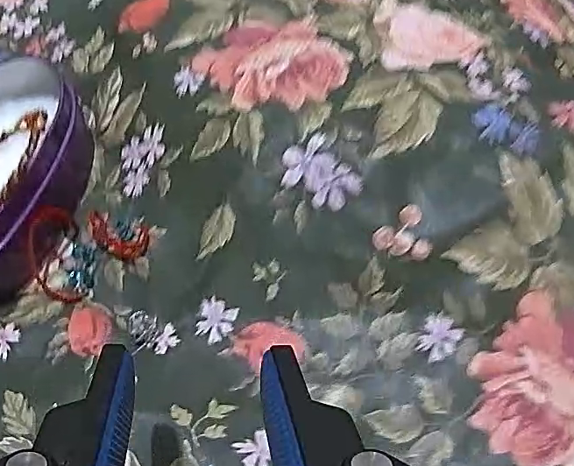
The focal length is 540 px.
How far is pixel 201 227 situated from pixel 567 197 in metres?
0.132

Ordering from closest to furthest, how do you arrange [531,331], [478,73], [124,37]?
[531,331] < [478,73] < [124,37]

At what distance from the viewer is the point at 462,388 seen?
0.161m

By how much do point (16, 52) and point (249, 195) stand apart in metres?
0.173

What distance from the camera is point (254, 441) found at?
15.4 cm

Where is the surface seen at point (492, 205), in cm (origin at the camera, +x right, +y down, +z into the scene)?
(7.1, -0.9, 17.8)

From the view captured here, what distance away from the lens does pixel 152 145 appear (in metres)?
0.209

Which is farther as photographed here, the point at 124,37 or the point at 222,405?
the point at 124,37

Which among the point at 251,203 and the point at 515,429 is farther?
the point at 251,203

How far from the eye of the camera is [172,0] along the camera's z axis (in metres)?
0.240

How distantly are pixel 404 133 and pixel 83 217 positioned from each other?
125mm

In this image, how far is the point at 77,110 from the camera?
20.1cm

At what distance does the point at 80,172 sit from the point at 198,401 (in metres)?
0.103

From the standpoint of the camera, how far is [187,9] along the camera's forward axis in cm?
23.5

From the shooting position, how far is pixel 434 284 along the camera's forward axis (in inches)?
6.85

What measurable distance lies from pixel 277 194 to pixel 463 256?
0.067m

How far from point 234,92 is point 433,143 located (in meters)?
0.077

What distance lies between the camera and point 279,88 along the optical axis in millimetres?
203

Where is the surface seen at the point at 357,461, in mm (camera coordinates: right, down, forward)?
(12, 34, 77)

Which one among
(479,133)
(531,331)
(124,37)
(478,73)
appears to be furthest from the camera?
(124,37)

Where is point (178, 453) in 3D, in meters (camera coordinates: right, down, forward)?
(-0.031, 0.066, 0.151)

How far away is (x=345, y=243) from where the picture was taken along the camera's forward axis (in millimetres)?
180

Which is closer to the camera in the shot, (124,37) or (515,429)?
(515,429)
